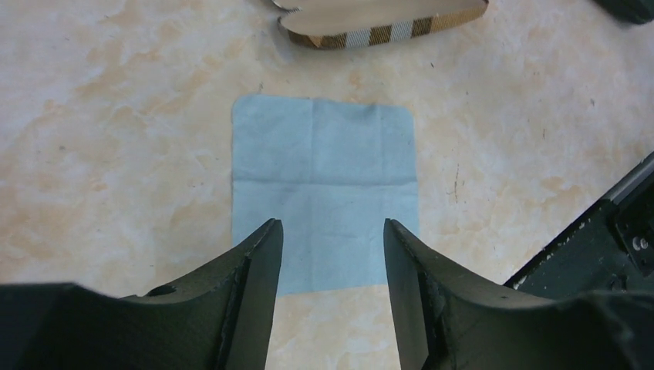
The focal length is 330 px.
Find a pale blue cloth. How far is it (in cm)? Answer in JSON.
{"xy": [323, 162], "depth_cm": 23.9}
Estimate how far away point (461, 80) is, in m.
0.29
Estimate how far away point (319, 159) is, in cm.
23.8
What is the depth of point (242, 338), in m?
0.08
